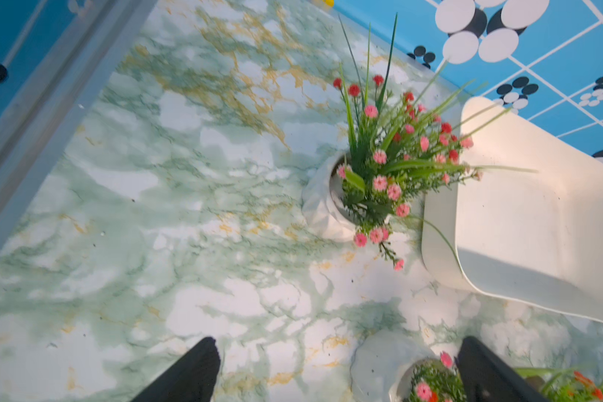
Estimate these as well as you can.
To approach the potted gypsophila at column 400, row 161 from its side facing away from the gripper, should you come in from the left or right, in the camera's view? right
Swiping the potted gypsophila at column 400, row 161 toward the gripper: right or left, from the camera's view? left
